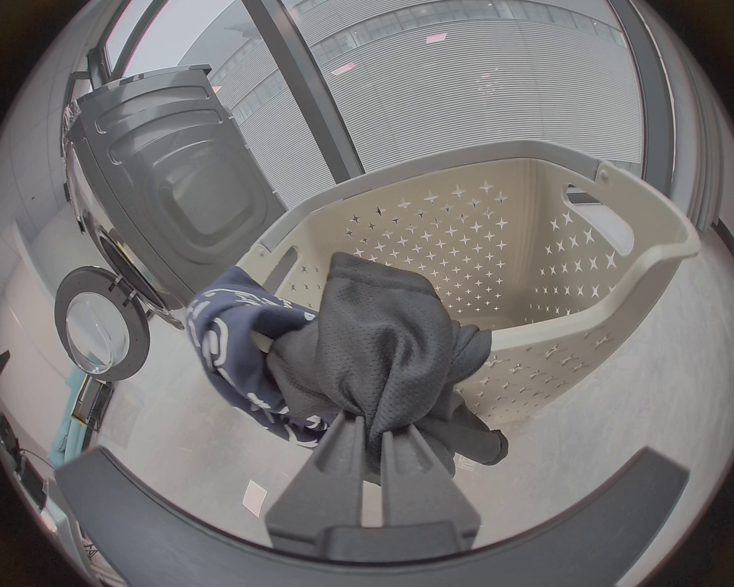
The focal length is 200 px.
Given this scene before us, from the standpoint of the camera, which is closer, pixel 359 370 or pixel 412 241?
pixel 359 370

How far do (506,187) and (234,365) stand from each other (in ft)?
1.096

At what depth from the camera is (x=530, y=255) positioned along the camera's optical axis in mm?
252

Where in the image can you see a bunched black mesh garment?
[383, 343]

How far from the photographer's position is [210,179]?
0.330 metres

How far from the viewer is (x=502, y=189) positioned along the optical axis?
0.711ft

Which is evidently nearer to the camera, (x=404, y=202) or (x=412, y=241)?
(x=404, y=202)

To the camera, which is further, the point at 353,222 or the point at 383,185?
the point at 353,222

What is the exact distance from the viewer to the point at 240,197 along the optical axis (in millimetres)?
406

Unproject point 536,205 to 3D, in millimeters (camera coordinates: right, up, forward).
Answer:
(224, 117, 201)

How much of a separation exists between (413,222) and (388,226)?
4.0cm

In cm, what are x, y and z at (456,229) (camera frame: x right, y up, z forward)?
(13.5, 9.7, 27.9)

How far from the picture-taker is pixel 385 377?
70mm

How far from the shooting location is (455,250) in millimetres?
305

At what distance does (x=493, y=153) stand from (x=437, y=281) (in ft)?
0.762

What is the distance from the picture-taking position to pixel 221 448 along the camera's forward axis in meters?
0.392

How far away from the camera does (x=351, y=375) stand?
7.2cm

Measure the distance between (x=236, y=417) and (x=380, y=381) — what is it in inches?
25.29
